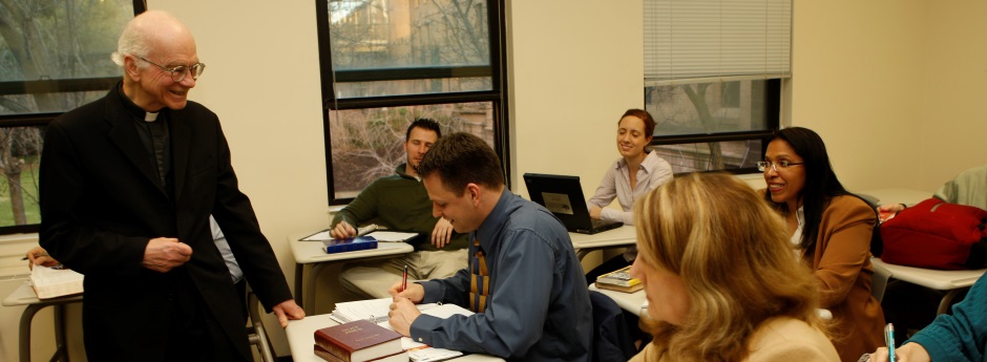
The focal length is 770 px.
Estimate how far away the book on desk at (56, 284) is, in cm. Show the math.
Edges: (30, 281), (83, 281)
True size: about 20.7 cm
Size in the image = 83 - 30 = 53 px
Depth = focal length * true size / size in the image = 770 * 20.7 / 53 = 300.7 cm
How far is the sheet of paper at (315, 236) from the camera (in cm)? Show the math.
Edges: (299, 240), (330, 234)
True size: about 15.8 cm
Size in the image = sqrt((330 - 299)^2 + (240 - 234)^2) = 32 px
Depth = focal length * true size / size in the image = 770 * 15.8 / 32 = 380.2 cm
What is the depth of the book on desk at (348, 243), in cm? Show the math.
Edges: (324, 247), (377, 241)
True size: about 24.8 cm
Size in the image = sqrt((377 - 324)^2 + (247 - 241)^2) = 53 px
Depth = focal length * true size / size in the image = 770 * 24.8 / 53 = 360.3 cm
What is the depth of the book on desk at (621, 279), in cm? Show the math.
Edges: (594, 283), (642, 287)
True size: about 17.4 cm
Size in the image = sqrt((642 - 594)^2 + (287 - 283)^2) = 48 px
Depth = focal length * true size / size in the image = 770 * 17.4 / 48 = 279.1 cm
